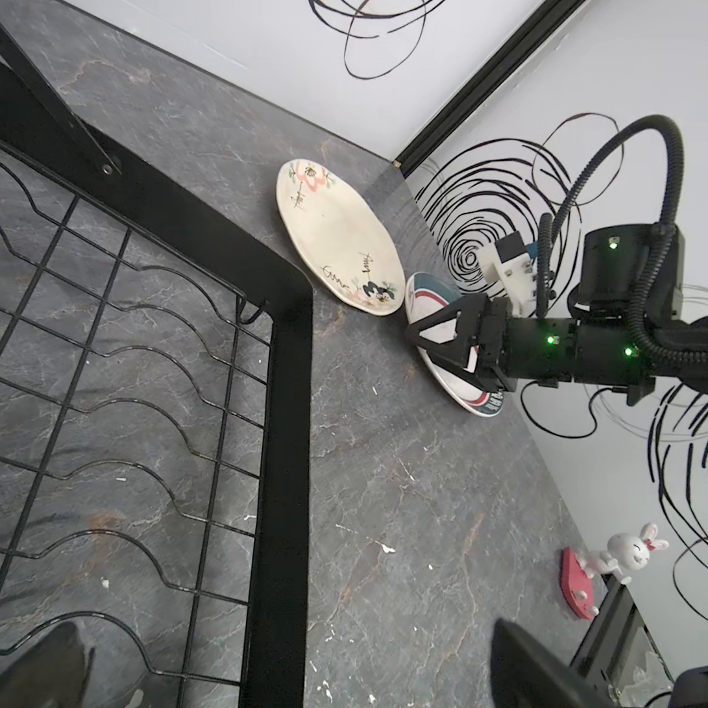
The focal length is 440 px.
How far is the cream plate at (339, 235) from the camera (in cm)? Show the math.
True span ≈ 19.6 cm
Edge pixels: (285, 165), (394, 311)
Span in the image = √((394 - 285)² + (311 - 165)²) = 182 px
Distance from the camera = focal length · true span / span in the image = 440 · 19.6 / 182 = 47.4 cm
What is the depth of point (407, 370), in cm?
50.6
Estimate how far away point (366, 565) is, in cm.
34.5
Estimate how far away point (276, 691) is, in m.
0.20
